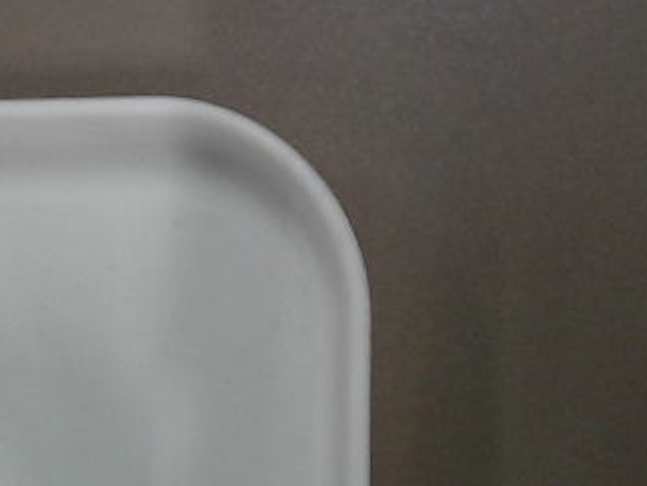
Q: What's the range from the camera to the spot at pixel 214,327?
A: approx. 15.9 centimeters
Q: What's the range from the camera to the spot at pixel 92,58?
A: approx. 16.2 centimeters
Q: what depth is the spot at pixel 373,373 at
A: approx. 15.8 centimeters
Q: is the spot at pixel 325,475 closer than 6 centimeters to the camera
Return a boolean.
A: false
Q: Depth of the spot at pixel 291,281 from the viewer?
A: approx. 15.8 centimeters
